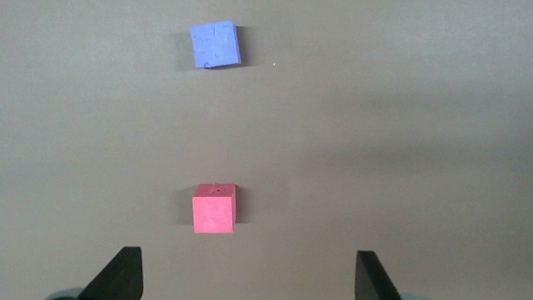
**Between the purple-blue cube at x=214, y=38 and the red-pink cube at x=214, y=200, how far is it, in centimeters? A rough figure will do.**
24 cm.

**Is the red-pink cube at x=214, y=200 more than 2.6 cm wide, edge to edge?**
Yes.

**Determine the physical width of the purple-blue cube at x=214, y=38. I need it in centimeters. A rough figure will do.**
6 cm.

